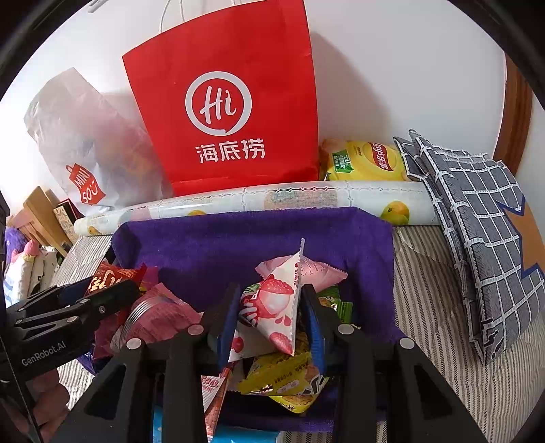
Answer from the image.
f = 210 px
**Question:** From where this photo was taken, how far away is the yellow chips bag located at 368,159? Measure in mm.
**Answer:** 278 mm

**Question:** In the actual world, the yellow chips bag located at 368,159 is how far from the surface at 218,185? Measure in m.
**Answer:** 0.228 m

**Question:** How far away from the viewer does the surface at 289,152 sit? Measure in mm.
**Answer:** 239 mm

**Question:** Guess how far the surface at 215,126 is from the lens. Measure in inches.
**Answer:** 8.9 in

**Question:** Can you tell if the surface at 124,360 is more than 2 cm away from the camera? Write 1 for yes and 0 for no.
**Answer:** 1

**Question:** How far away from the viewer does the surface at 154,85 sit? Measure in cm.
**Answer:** 17.9 cm

